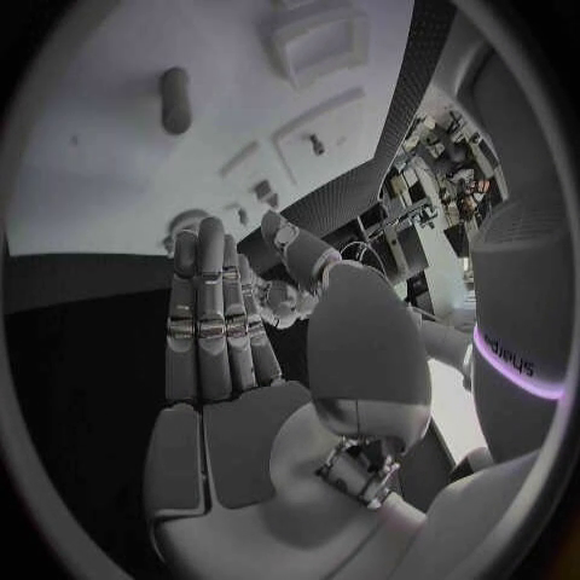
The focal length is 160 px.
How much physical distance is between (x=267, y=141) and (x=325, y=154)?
0.100 m

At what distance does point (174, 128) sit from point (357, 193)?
44.8 centimetres

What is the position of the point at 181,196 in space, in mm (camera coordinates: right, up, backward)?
(-119, 85, -152)

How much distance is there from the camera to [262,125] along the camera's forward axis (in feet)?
0.412

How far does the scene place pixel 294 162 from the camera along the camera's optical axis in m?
0.196

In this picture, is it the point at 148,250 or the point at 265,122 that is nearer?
the point at 265,122

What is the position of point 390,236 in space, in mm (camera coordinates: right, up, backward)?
(818, 329, -1080)

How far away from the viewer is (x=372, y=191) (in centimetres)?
43.8

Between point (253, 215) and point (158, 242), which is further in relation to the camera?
point (253, 215)

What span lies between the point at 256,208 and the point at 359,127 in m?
0.189

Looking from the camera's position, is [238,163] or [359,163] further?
[359,163]

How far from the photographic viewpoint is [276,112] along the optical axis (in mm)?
118

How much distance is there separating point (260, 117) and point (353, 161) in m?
0.203

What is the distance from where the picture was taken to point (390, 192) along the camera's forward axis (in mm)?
1110

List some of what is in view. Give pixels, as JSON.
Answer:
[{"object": "board", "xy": [109, 145]}]

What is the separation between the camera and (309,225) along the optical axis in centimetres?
48.4

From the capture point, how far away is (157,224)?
161mm

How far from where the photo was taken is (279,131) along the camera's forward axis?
0.459ft
